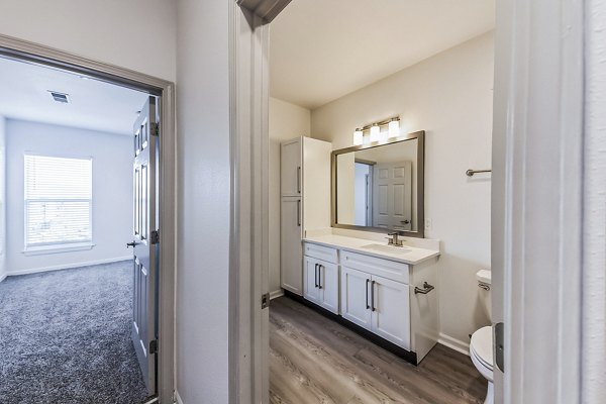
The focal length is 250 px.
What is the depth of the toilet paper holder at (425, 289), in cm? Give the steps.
Edges: (415, 294), (432, 285)
Real size: about 16.1 cm
Size in pixels = sqrt((432 - 415)^2 + (294 - 285)^2) = 19 px
Distance = focal length * real size / size in pixels = 250 * 16.1 / 19 = 211.8 cm
